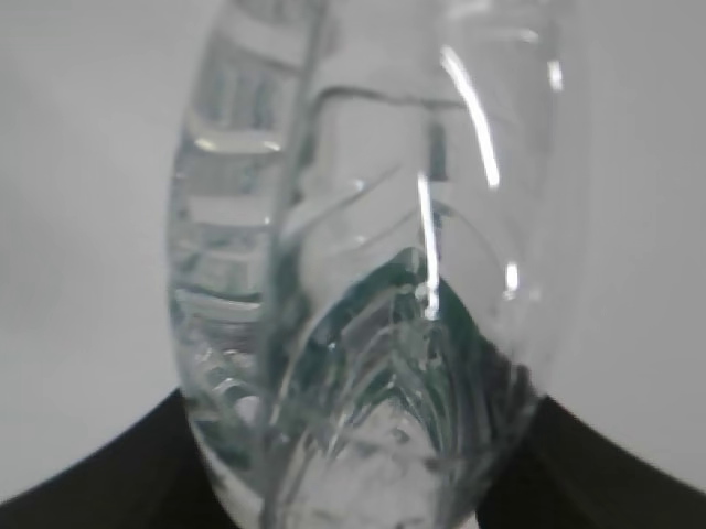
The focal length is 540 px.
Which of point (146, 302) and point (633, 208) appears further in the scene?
point (146, 302)

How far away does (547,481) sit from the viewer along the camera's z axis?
0.225ft

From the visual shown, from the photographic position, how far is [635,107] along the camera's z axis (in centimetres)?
33.9

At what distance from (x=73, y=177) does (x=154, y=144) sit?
0.065 metres

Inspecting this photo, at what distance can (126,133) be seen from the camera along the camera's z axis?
343 millimetres

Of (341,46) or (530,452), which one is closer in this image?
(530,452)

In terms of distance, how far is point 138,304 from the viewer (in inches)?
16.02

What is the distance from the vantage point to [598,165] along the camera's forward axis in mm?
348

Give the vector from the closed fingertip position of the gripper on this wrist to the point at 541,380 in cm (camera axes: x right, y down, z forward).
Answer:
(12.5, 6.6, 24.1)

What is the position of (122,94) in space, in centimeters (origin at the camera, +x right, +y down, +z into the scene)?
(-14.1, -9.1, 33.1)

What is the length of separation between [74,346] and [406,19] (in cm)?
30.7

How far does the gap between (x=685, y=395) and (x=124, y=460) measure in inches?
15.46

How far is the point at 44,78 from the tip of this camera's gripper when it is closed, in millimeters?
251

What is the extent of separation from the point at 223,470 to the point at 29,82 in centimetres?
25.8

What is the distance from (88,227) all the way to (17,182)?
0.059 m

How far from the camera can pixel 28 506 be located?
6.2cm

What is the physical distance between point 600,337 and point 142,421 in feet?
1.146

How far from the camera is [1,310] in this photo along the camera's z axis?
0.300 meters

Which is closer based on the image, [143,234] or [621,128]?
[621,128]

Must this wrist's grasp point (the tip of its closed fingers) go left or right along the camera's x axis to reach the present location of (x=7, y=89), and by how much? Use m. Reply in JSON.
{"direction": "left", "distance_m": 0.168}

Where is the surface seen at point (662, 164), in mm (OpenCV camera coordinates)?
(192, -50, 342)

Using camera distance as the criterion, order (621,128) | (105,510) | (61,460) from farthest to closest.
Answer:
(61,460)
(621,128)
(105,510)

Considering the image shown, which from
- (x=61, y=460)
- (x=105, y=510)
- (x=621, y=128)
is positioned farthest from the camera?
(x=61, y=460)

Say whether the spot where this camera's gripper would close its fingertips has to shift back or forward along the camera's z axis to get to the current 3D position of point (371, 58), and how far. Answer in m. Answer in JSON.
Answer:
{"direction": "forward", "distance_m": 0.231}

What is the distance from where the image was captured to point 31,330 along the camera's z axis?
325 millimetres

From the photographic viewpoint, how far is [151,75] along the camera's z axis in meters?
0.346

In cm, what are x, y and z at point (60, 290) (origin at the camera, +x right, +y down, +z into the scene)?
(-18.1, 2.8, 33.4)
